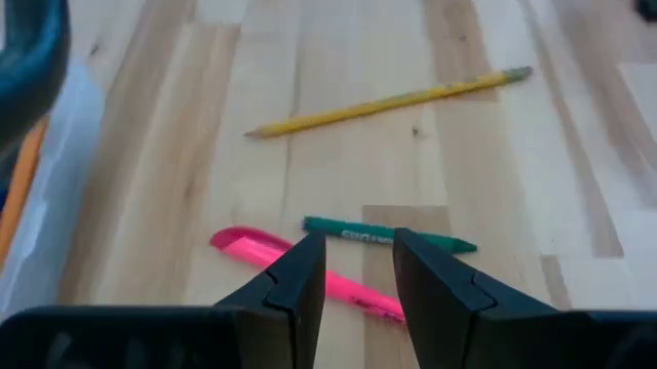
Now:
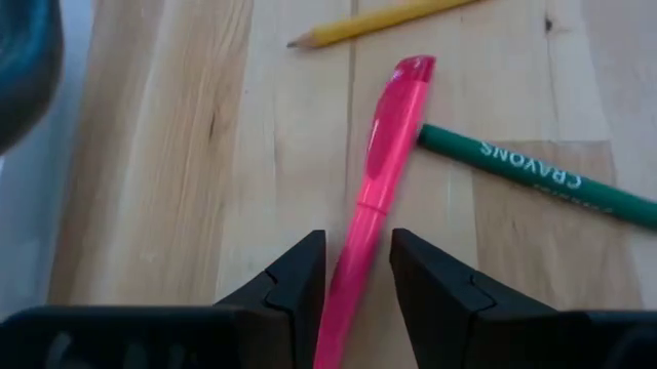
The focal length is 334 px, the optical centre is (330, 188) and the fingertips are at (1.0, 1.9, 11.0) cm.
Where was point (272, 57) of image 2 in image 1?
[234, 143]
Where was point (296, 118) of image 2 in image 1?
[247, 186]
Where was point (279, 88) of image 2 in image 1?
[237, 165]
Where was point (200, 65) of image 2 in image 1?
[182, 146]
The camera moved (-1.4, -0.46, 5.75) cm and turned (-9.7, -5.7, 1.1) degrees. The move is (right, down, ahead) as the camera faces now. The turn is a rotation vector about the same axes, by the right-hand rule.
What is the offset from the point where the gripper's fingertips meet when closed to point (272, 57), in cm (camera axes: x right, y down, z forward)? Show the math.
Same point in image 1: (234, 143)
Lens distortion: small
With the camera's turn undone = (234, 143) rotated by (9.7, 5.7, -1.1) degrees = (265, 87)
Shift in y = 87 - 57 = 30 px
Pixels from centre = 87 - 188 = -101 px
Depth = (focal length * move down - pixels from centre * move ahead) / shift = (334 * (-0.46) - (-101) * 5.75) / 30 = (-153.64 - (-580.75)) / 30 = 427.11 / 30 = 14.2 cm
Right of the camera = (x - centre x) * depth / focal length = (272 - 330) * 14.2 / 334 = -2.5 cm
Down from the camera = (y - centre y) * depth / focal length = (57 - 188) * 14.2 / 334 = -5.6 cm
Offset = (right, down, depth) - fingertips = (-2.5, -5.6, 14.2) - (1.0, 1.9, 11.0) = (-3.5, -7.5, 3.2) cm
Between the fingers? no
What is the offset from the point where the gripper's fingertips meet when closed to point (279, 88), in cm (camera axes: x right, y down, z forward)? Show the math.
Same point in image 1: (237, 165)
Lens distortion: small
With the camera's turn undone = (237, 165) rotated by (9.7, 5.7, -1.1) degrees = (269, 110)
Shift in y = 110 - 88 = 22 px
Pixels from centre = 110 - 188 = -78 px
Depth = (focal length * move down - pixels from centre * move ahead) / shift = (334 * (-0.46) - (-78) * 5.75) / 22 = (-153.64 - (-448.5)) / 22 = 294.86 / 22 = 13.4 cm
Right of the camera = (x - centre x) * depth / focal length = (279 - 330) * 13.4 / 334 = -2.0 cm
Down from the camera = (y - centre y) * depth / focal length = (88 - 188) * 13.4 / 334 = -4.0 cm
Offset = (right, down, depth) - fingertips = (-2.0, -4.0, 13.4) - (1.0, 1.9, 11.0) = (-3.0, -5.9, 2.4) cm
Between the fingers? no
